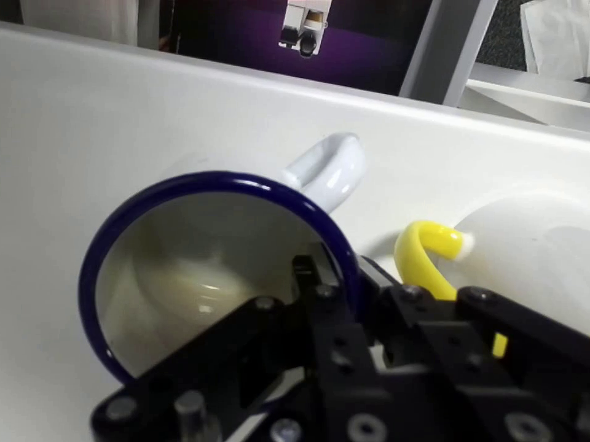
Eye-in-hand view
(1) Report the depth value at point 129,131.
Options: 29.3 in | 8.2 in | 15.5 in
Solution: 8.2 in
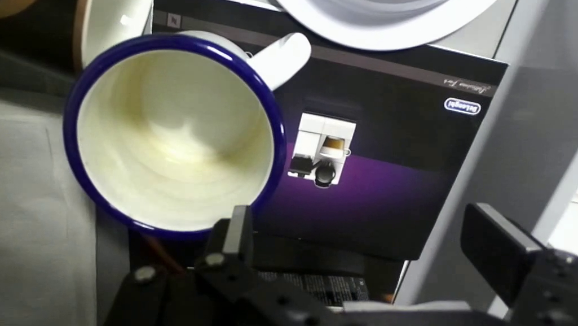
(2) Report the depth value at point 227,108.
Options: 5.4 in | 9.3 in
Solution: 9.3 in
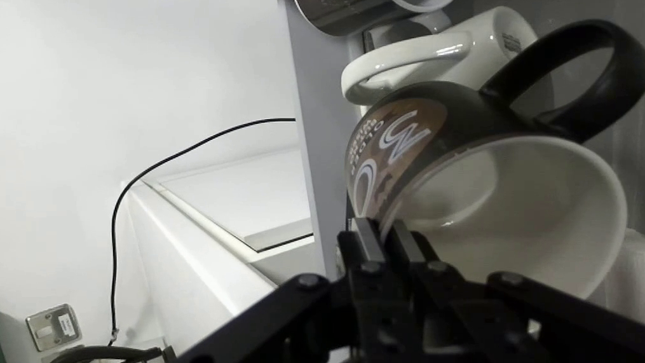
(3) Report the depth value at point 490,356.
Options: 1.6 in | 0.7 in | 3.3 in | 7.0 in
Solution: 3.3 in
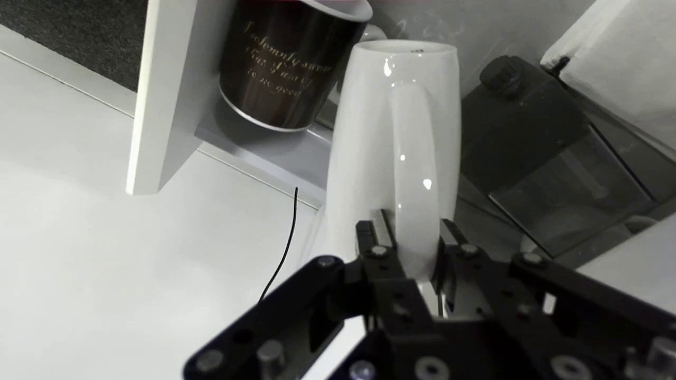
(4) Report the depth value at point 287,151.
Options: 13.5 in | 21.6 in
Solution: 13.5 in
